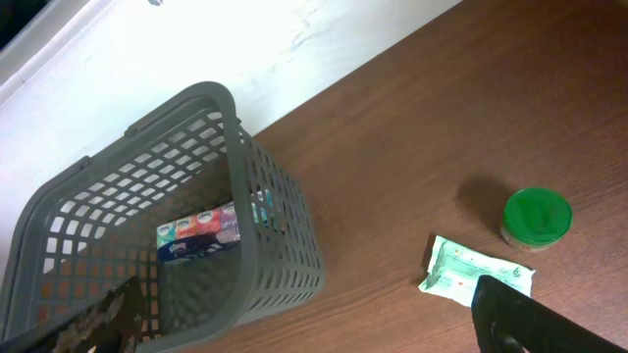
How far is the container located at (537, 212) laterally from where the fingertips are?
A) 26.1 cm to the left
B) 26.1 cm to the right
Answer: B
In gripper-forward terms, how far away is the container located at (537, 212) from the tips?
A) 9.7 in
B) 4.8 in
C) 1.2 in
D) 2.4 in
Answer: A
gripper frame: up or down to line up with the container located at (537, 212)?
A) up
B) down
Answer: B
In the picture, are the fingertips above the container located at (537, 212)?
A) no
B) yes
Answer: A
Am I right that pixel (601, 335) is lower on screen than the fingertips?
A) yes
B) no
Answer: A
